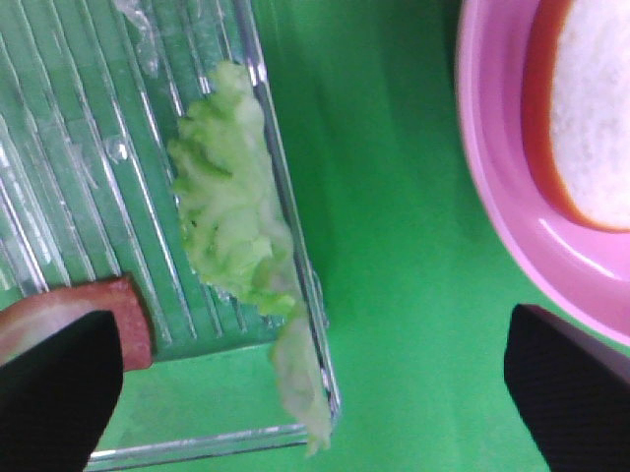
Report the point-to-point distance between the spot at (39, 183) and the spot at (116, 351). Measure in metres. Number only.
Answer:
0.100
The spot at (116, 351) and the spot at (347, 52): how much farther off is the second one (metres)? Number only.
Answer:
0.052
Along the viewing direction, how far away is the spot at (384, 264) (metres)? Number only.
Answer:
0.197
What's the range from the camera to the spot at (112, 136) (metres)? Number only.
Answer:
0.180
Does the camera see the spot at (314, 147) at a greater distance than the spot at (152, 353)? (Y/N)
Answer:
N
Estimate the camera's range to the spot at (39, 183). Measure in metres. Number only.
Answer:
0.187
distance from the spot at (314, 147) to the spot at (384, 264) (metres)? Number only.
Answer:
0.056
